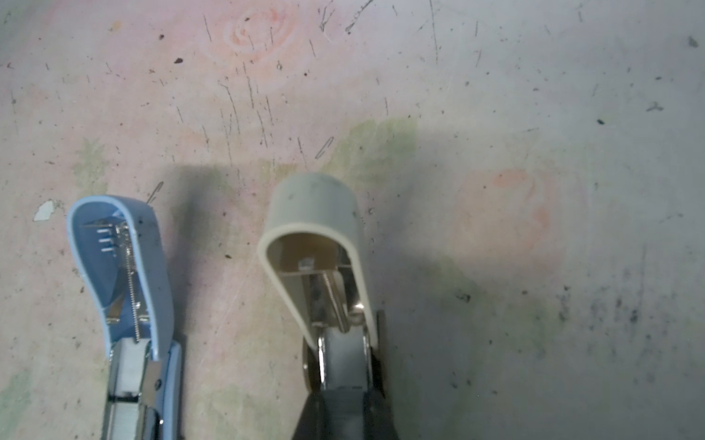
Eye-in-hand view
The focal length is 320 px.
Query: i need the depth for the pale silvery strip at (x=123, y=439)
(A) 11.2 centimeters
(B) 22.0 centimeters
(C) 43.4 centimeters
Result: A
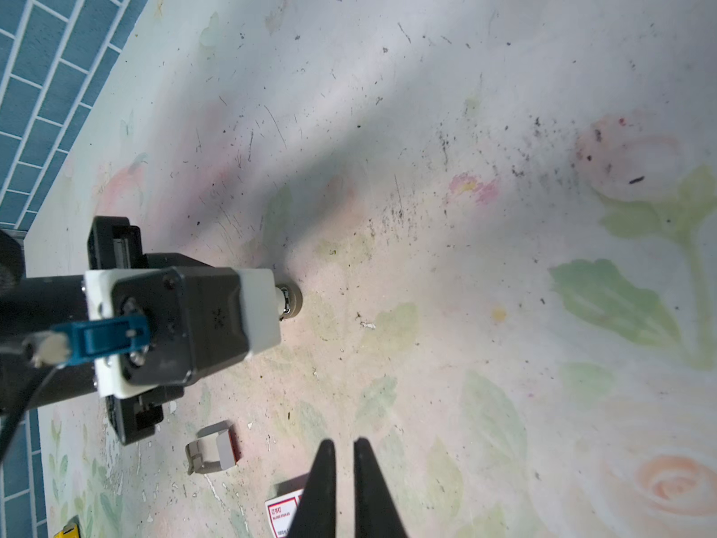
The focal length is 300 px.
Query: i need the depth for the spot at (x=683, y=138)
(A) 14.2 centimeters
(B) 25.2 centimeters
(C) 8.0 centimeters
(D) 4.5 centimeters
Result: A
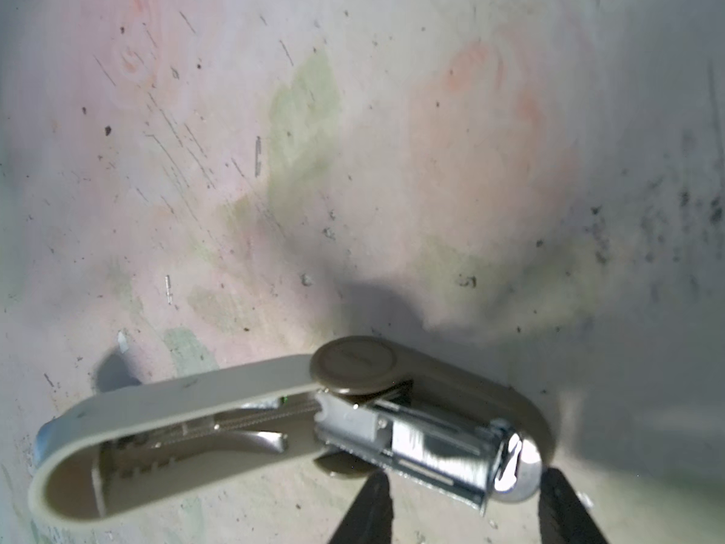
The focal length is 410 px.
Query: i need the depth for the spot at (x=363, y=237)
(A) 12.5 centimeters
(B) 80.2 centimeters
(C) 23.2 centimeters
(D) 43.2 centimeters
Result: A
